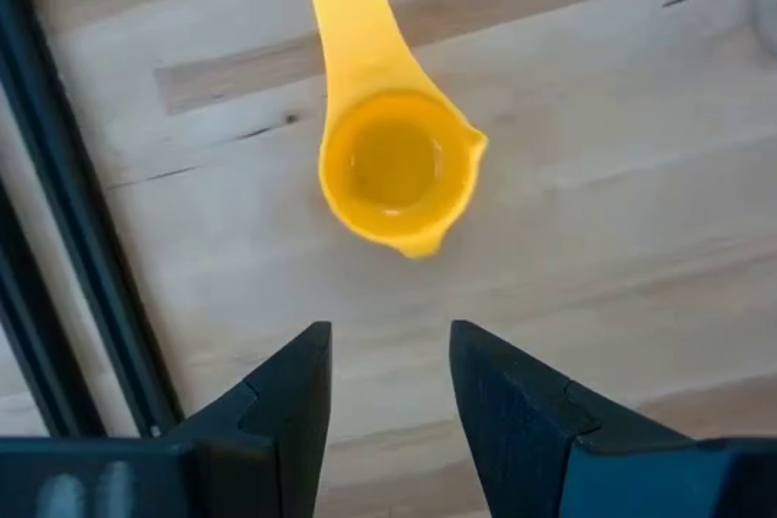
In the photo, does the yellow cup at pixel 397,166 appear to the left of the hand? Reply YES or NO.

NO

Measure the sideways offset of the black frame rails at pixel 79,225 from the jaws. Measure in cm. A rough figure will do. Use signs: + is right.

-16

Find how much the yellow cup at pixel 397,166 is above or below the end effector axis, per the wrist camera. Measure in cm. A rough figure will do. Count down as positive.

-2

After going 7.5 centimeters forward, am I still short of the yellow cup at pixel 397,166? Reply YES or NO.

YES

The black frame rails at pixel 79,225 — depth? Measure in cm. A rough figure will do.

25

